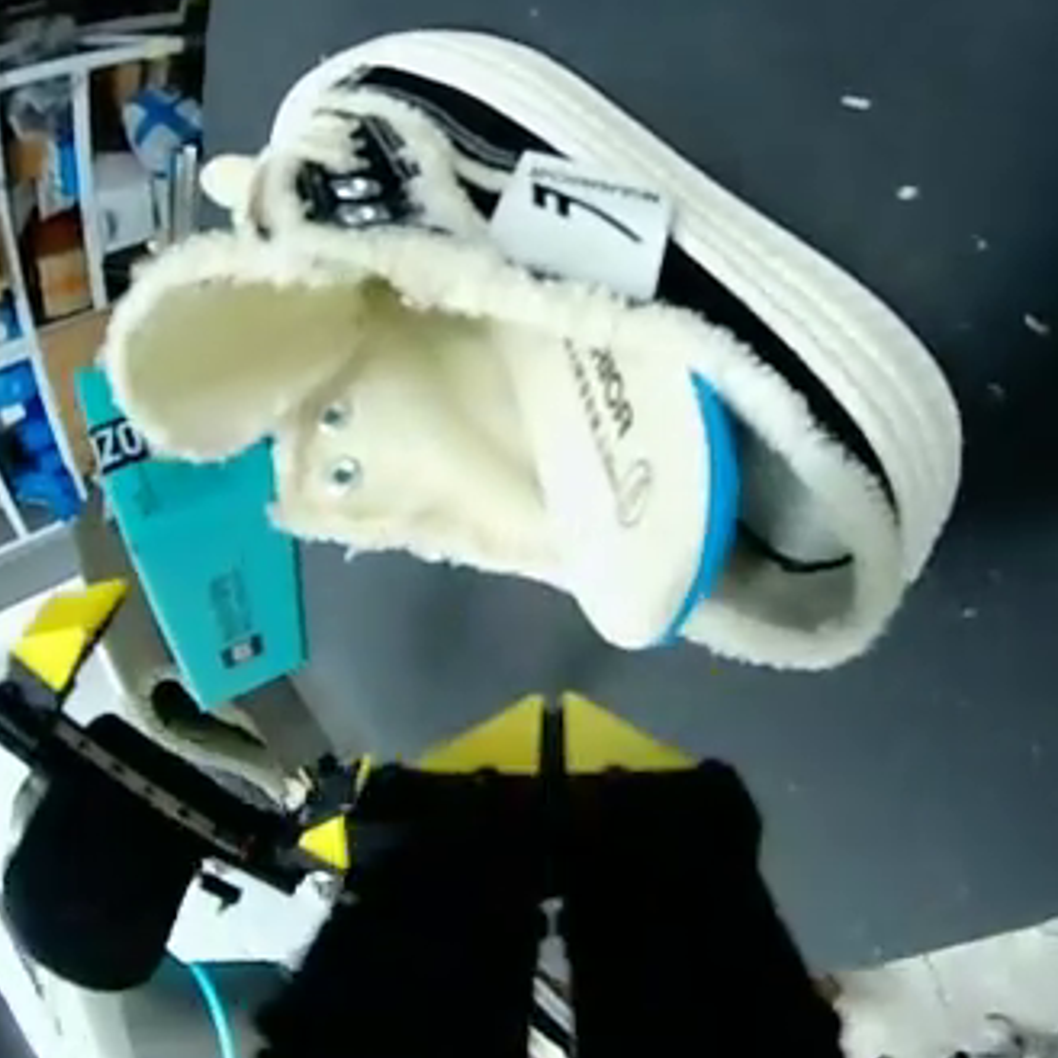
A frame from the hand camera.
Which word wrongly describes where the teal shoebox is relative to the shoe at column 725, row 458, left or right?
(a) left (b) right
b
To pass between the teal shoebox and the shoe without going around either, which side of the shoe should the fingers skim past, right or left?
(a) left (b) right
a
